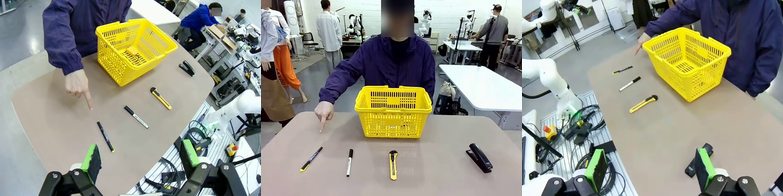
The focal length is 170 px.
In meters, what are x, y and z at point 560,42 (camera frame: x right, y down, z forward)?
(-2.303, -1.433, 3.587)

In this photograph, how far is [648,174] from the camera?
542 millimetres

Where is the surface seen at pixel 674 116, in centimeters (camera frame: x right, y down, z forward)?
(9.0, 7.5, 68.0)

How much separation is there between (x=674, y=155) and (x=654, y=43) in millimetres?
518

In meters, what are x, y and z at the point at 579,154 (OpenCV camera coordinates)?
(-0.351, 0.273, 0.719)

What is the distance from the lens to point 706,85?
25.69 inches

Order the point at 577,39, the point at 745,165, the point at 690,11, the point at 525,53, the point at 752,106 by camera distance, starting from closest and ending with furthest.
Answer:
the point at 745,165, the point at 752,106, the point at 690,11, the point at 525,53, the point at 577,39

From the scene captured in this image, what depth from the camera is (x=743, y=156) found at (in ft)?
1.523

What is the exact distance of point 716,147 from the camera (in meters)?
0.526

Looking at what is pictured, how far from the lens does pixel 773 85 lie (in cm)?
153.4

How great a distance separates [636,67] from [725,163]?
0.755 metres

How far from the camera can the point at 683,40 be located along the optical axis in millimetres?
812

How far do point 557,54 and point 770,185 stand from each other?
464.3 cm

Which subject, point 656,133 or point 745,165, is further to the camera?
point 656,133

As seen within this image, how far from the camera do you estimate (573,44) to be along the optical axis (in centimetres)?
379.0

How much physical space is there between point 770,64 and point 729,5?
0.909 feet

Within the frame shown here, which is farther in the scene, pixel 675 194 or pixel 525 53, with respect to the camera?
pixel 525 53

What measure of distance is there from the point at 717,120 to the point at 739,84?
215mm

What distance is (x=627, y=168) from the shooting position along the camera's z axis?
586 mm

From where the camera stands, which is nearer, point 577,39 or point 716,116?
point 716,116

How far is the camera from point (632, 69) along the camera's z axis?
1.026 m

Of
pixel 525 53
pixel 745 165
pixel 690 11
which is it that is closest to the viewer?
pixel 745 165

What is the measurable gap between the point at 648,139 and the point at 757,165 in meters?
0.421
